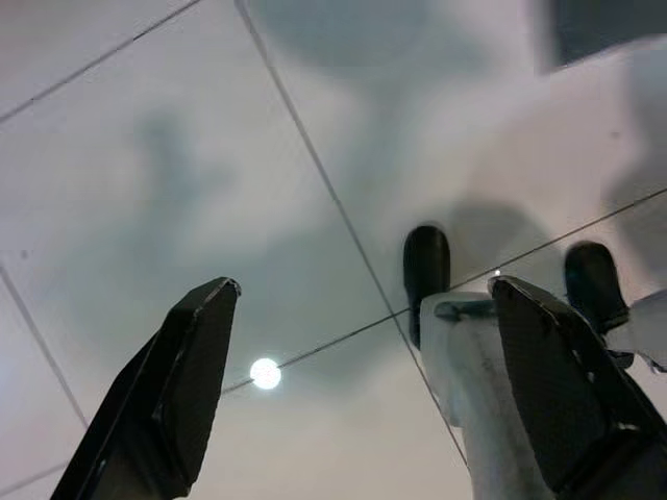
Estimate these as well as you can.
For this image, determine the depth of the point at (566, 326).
~82 mm
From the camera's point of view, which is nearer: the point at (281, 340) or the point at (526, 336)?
the point at (526, 336)
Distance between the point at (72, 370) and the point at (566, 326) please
~836 mm
